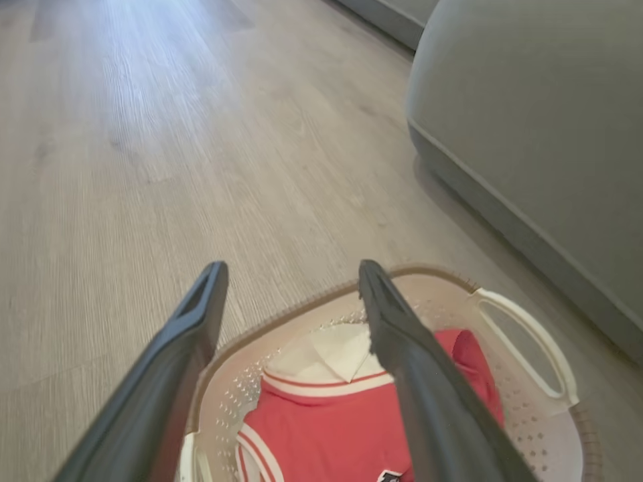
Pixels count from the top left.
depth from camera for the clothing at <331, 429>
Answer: 0.298 m.
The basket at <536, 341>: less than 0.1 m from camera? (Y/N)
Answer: N.
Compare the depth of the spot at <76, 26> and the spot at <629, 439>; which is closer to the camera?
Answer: The spot at <629, 439>.
